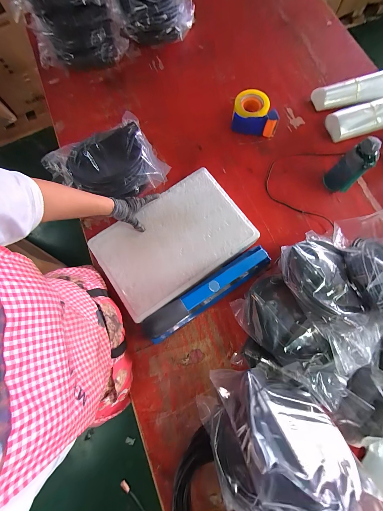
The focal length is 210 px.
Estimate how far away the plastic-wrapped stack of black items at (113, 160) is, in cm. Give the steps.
Endpoints: (52, 180), (143, 132)
Physical size ≈ 31.2 cm
Size in pixels = √((143 - 52)² + (180 - 132)²) = 103 px
Distance from the camera = focal length × physical size / size in pixels = 210 × 31.2 / 103 = 63.6 cm
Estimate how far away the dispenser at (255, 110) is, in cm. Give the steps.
Endpoints: (255, 89), (255, 136)
Physical size ≈ 16.4 cm
Size in pixels = 136 - 89 = 47 px
Distance from the camera = focal length × physical size / size in pixels = 210 × 16.4 / 47 = 73.3 cm
